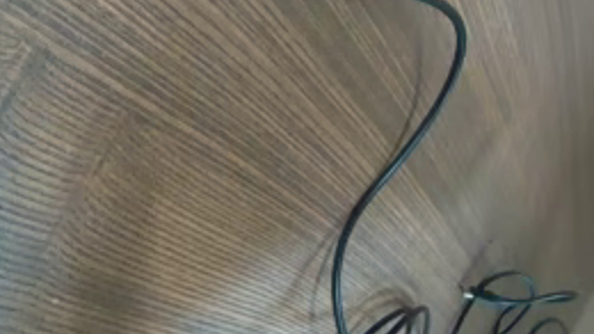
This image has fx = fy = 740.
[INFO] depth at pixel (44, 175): 16.7 cm
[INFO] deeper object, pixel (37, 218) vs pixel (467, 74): Pixel (467, 74)
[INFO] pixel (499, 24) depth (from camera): 36.8 cm
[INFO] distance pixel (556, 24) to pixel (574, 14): 2.6 cm
